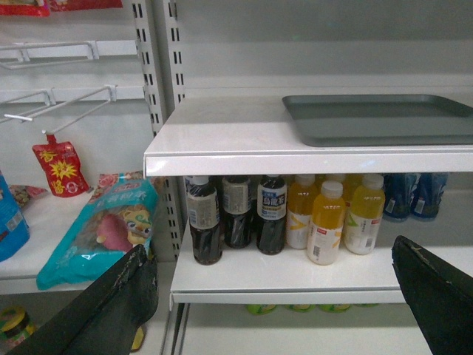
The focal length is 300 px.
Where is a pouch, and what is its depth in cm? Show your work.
Pixel: (61, 166)
Opposite edges: (47, 134), (74, 196)
Size in the image = √((74 − 47)² + (196 − 134)²) = 68 px
Real size ≈ 17.4 cm
Depth = focal length × real size ÷ size in the image = 300 × 17.4 ÷ 68 = 76.8 cm
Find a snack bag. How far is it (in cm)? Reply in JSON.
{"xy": [104, 230], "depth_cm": 60.9}
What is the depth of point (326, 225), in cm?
59.3
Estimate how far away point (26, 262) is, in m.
0.595
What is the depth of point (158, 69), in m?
0.732
